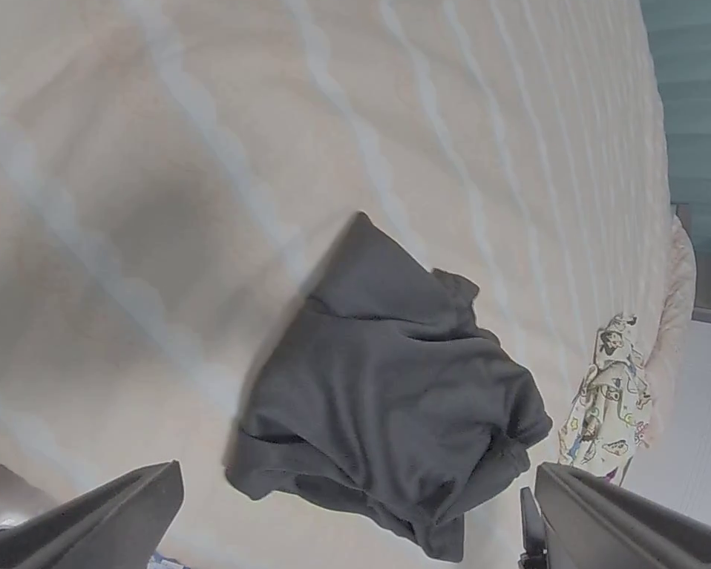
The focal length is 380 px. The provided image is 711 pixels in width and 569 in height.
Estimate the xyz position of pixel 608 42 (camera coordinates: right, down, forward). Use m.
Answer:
(0.451, -0.432, 0.538)

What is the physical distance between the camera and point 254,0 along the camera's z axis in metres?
0.16

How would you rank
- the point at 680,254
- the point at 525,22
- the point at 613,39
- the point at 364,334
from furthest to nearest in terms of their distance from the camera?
the point at 680,254, the point at 613,39, the point at 525,22, the point at 364,334

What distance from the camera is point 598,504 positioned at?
0.07m

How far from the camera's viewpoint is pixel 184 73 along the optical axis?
149mm

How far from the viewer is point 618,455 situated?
22.38 inches

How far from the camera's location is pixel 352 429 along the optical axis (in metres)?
0.20

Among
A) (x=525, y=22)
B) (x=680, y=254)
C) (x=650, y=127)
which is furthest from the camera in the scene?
(x=680, y=254)

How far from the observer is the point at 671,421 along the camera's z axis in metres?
1.08

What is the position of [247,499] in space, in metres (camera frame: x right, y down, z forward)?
(-0.062, 0.123, 0.198)

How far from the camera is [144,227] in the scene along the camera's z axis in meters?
0.15

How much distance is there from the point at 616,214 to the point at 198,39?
0.70 metres

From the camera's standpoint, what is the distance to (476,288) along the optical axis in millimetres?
276

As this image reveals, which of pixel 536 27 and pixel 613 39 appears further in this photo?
pixel 613 39

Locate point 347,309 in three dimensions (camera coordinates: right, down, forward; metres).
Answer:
(-0.004, 0.013, 0.199)

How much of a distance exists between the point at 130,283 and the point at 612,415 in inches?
27.30

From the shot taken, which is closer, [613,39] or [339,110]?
[339,110]

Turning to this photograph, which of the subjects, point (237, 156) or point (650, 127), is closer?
point (237, 156)

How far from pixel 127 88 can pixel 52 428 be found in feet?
0.48

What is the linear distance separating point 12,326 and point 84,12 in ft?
0.43

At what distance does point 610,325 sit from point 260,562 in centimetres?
68.4

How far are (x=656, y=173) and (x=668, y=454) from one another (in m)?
0.93

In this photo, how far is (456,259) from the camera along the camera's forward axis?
0.965 ft
